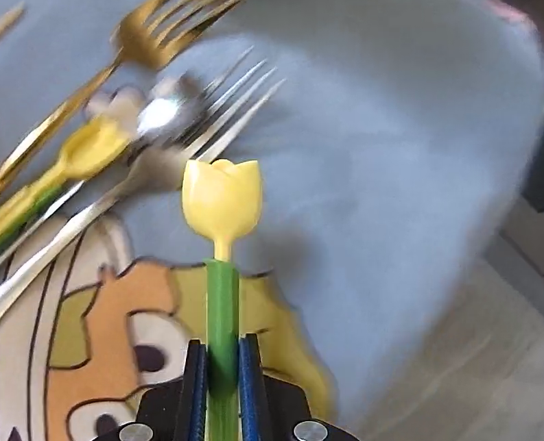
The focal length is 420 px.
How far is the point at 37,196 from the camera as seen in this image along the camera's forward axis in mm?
137

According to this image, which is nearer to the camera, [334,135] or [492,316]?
[334,135]

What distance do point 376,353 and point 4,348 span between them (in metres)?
0.14

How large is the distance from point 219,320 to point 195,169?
4.6 cm

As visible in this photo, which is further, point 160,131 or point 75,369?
point 160,131

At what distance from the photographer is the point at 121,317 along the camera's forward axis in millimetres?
138

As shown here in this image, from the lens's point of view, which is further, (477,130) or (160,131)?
(477,130)

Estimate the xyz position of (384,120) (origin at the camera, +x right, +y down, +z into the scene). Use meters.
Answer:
(0.049, -0.043, 0.175)

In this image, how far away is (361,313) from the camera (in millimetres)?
154

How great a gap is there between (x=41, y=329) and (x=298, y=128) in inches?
4.90

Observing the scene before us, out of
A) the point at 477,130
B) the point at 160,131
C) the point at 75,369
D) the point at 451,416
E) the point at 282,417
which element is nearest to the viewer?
the point at 282,417

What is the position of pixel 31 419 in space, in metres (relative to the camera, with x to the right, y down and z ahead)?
(-0.086, 0.072, 0.123)

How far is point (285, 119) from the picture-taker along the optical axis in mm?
166

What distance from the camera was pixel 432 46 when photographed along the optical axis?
0.19 m

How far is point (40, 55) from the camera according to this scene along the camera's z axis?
6.03 inches

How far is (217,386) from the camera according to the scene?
114 mm

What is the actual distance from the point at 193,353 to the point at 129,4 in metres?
0.15

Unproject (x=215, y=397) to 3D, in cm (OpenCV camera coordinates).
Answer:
(-1.6, 5.1, 11.3)

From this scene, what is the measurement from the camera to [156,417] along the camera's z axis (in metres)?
0.08

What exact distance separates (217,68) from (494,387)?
841 mm

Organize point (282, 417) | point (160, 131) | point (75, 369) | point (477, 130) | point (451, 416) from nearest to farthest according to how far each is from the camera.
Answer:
point (282, 417) < point (75, 369) < point (160, 131) < point (477, 130) < point (451, 416)

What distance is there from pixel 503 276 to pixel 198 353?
804 millimetres

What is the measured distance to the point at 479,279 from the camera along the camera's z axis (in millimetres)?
766
